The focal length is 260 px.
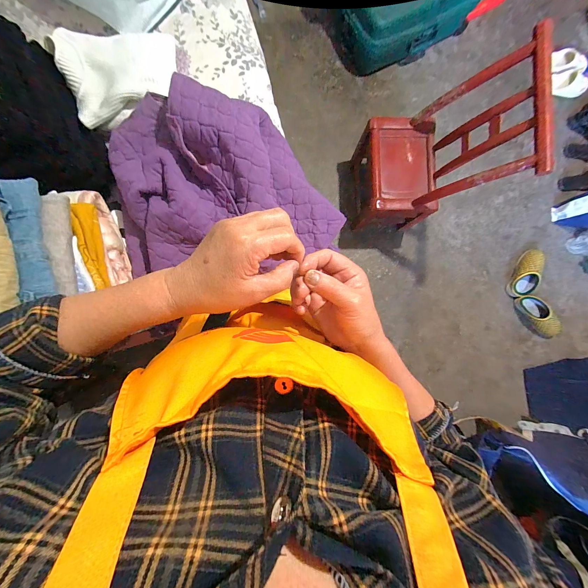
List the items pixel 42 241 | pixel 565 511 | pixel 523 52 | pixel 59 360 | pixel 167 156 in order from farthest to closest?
pixel 565 511 > pixel 523 52 > pixel 167 156 > pixel 42 241 > pixel 59 360

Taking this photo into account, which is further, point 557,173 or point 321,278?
point 557,173

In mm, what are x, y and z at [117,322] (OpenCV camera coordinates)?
(-153, 24, 230)

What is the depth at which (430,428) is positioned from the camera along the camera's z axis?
0.331m

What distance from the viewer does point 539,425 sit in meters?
1.079

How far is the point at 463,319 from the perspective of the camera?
1.354 meters

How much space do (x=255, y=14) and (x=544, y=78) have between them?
1.352 m

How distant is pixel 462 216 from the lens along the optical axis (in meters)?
1.342

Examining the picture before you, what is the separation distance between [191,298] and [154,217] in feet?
1.633

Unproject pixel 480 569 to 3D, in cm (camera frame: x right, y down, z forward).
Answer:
(10.2, 15.0, 14.3)

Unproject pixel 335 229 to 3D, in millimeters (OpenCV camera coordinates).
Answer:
(112, -171, 697)

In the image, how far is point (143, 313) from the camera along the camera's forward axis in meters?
0.233

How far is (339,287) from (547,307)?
156.8 cm

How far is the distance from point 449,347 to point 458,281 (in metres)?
0.349

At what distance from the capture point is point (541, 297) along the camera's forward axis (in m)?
1.293

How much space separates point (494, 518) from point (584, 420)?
1.738m

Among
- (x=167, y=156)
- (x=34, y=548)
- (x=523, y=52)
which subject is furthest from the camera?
(x=523, y=52)

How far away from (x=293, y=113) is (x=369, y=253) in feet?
2.634

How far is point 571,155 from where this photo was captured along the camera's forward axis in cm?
131.9

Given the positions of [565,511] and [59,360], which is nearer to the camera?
[59,360]

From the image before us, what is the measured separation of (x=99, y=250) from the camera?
61.8cm

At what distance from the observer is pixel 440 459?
29.3cm

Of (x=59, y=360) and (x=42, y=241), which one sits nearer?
(x=59, y=360)
